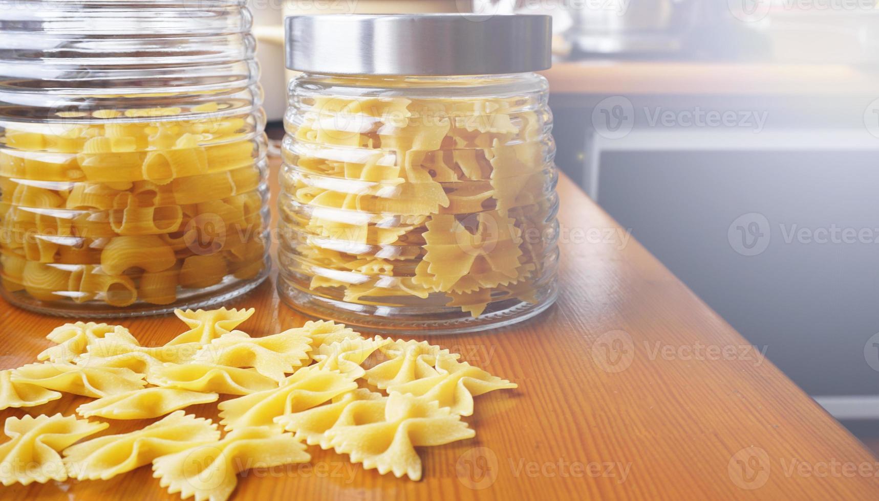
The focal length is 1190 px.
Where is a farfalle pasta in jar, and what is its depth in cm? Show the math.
Position in the image: (417, 173)
Opposite edges: (415, 18), (423, 328)
Size in pixels = sqrt((423 - 415)^2 + (328 - 18)^2) = 310 px
True size: about 11.9 cm
Depth = focal length * true size / size in pixels = 1190 * 11.9 / 310 = 45.7 cm
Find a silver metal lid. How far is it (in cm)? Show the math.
Position in the image: (417, 43)
Opposite edges: (288, 43), (549, 43)
Size in pixels = 549 - 288 = 261 px
True size: about 9.6 cm
Depth = focal length * true size / size in pixels = 1190 * 9.6 / 261 = 43.8 cm
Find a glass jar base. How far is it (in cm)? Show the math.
Position in the image: (409, 319)
Opposite edges: (280, 296), (552, 303)
Size in pixels = sqrt((552 - 280)^2 + (303 - 296)^2) = 272 px
True size: about 10.8 cm
Depth = focal length * true size / size in pixels = 1190 * 10.8 / 272 = 47.2 cm
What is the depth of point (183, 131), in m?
0.48
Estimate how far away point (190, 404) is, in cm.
41.0
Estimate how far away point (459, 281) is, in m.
0.46
